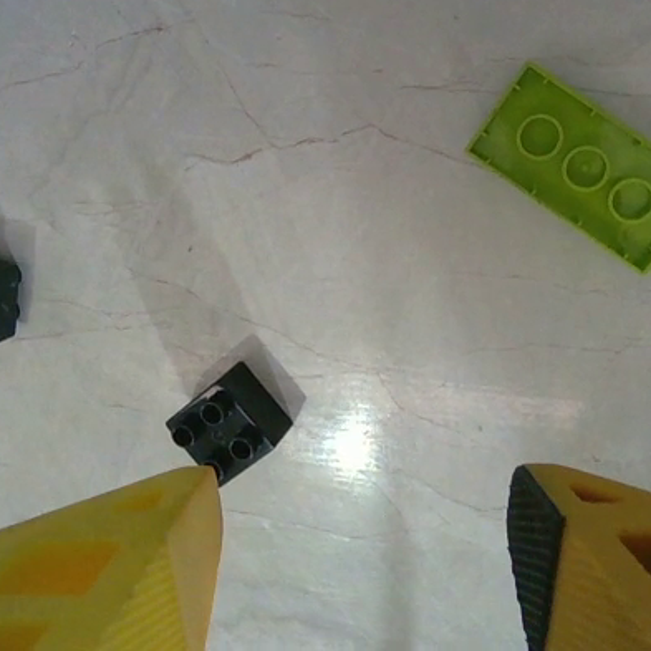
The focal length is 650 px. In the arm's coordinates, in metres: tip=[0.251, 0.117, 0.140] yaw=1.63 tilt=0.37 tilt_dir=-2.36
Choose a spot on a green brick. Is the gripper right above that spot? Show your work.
Green brick: at (593, 164)
Going straight down, the gripper lands at: (460, 290)
Error right in the image ≈ 0.040 m
Error up in the image ≈ 0.042 m
Image right, in the arm's axes = (cos(yaw), sin(yaw)) = (cos(1.63), sin(1.63)) = (-0.059, 0.998)
Image up, in the arm's axes = (-sin(yaw), cos(yaw)) = (-0.998, -0.059)
Move = error right × image right + error up × image up = 0.040 × (-0.059, 0.998) + 0.042 × (-0.998, -0.059) = (-0.044, 0.037) m
Goal = tip + move = (0.251, 0.117) + (-0.044, 0.037) = (0.207, 0.154) m
Length of the move = √((-0.044)² + 0.037²) = 0.057 m
Lined up (within 0.02 m)? 0.057 ≥ 0.02, so no
